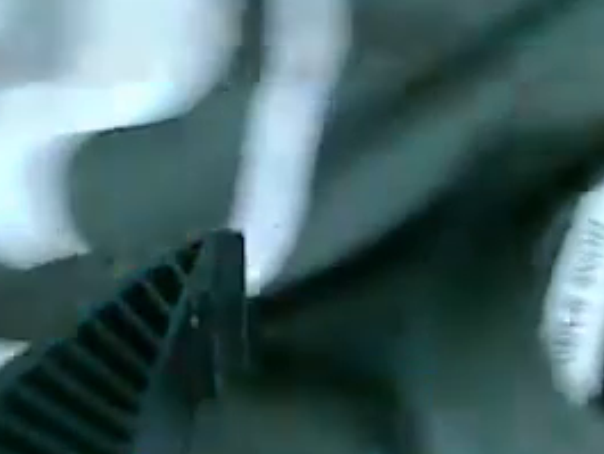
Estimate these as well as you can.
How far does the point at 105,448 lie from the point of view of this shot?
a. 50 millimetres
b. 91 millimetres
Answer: b.
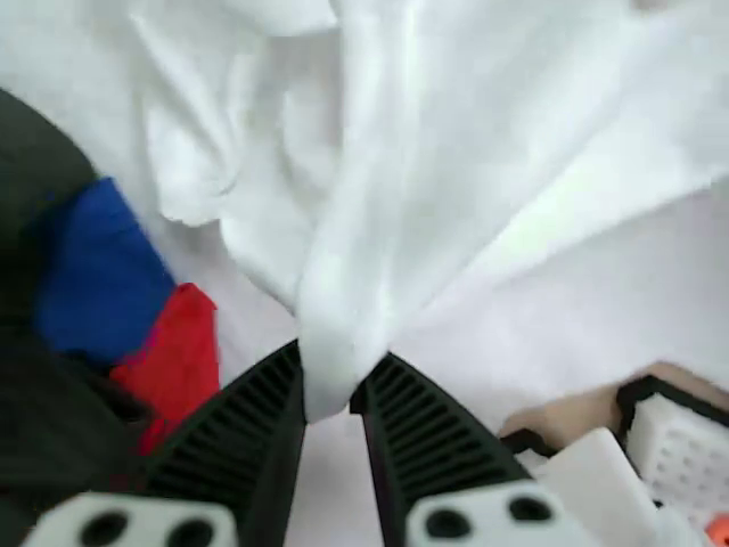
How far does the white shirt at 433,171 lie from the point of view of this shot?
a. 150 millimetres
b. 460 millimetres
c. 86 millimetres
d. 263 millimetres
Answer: a.
